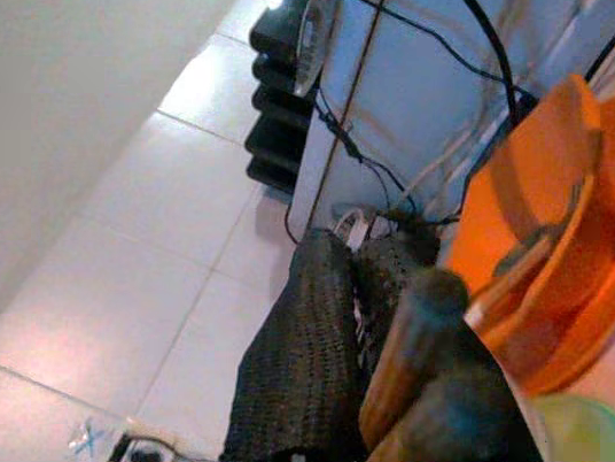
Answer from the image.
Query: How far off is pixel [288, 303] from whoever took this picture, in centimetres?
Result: Approx. 7.2 cm.
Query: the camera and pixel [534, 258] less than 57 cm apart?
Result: Yes.
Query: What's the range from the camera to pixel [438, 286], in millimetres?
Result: Approx. 63 mm.
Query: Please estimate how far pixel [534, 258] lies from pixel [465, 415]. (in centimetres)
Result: Approx. 26.7 cm.
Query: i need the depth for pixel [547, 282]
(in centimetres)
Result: Approx. 24.4 cm.
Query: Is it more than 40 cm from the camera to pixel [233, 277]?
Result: Yes.
